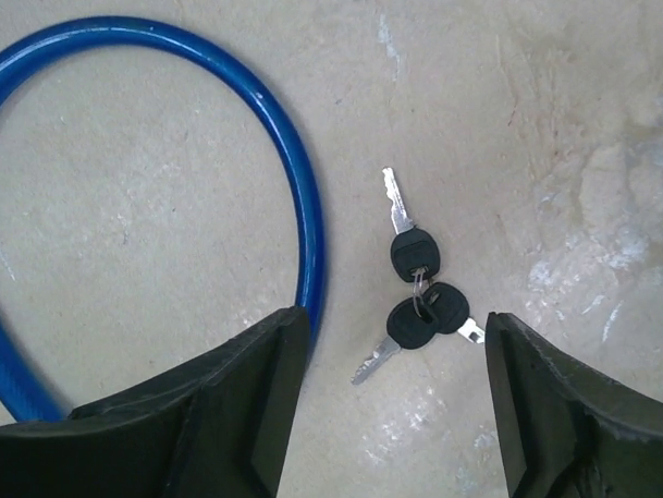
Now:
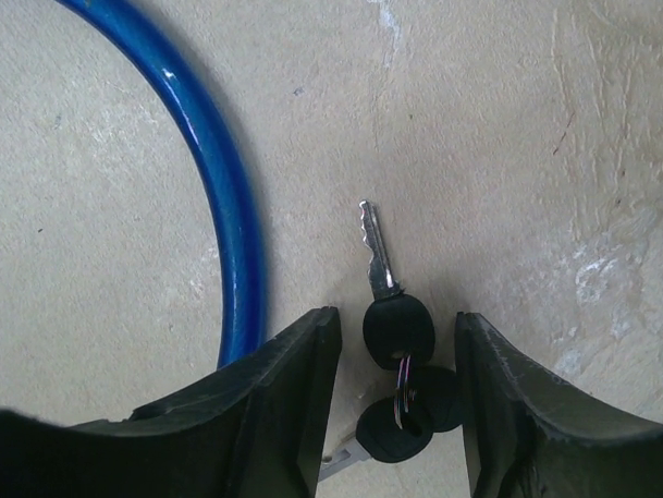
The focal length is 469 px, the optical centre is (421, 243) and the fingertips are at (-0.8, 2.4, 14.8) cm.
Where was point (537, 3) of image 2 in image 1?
[485, 32]
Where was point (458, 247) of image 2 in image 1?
[452, 194]
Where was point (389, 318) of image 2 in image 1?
[410, 244]
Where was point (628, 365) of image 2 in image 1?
[582, 267]
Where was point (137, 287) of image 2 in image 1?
[238, 243]
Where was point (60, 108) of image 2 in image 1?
[187, 127]
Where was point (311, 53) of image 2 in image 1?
[345, 77]
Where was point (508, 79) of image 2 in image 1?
[472, 80]
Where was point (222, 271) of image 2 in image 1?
[298, 222]
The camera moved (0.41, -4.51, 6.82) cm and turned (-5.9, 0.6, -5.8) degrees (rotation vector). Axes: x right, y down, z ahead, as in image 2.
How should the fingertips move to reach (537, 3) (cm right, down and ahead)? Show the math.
Match in image 1: (485, 32)
Lens distortion: small
Corrected for the turn = (485, 32) rotated by (5.9, -0.6, 5.8) degrees = (508, -21)
Disparity in x = 508 − 537 = -29 px
Pixels from centre = 508 − 421 = 87 px
Depth = (focal length × move right − pixels from centre × move ahead) / disparity = (469 × 0.41 − 87 × 6.82) / (-29) = (192.29 − 593.34) / (-29) = -401.05 / (-29) = 13.8 cm
Right of the camera = (x − centre x) × depth / focal length = (537 − 421) × 13.8 / 469 = 3.4 cm
Down from the camera = (y − centre y) × depth / focal length = (3 − 243) × 13.8 / 469 = -7.1 cm
Offset = (right, down, depth) − fingertips = (3.4, -7.1, 13.8) − (-0.8, 2.4, 14.8) = (4.2, -9.5, -1.0) cm
Between the fingers? no
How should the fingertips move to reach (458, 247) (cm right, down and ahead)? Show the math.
Match in image 1: (452, 194)
Lens distortion: small
Corrected for the turn = (452, 194) rotated by (5.9, -0.6, 5.8) degrees = (455, 148)
Disparity in y = 148 − 247 = -99 px
Pixels from centre = 148 − 243 = -95 px
Depth = (focal length × move down − pixels from centre × move ahead) / disparity = (469 × (-4.51) − (-95) × 6.82) / (-99) = (-2115.19 − (-647.9)) / (-99) = -1467.29 / (-99) = 14.8 cm
Right of the camera = (x − centre x) × depth / focal length = (458 − 421) × 14.8 / 469 = 1.2 cm
Down from the camera = (y − centre y) × depth / focal length = (247 − 243) × 14.8 / 469 = 0.1 cm
Offset = (right, down, depth) − fingertips = (1.2, 0.1, 14.8) − (-0.8, 2.4, 14.8) = (2.0, -2.3, 0.0) cm
Between the fingers? no
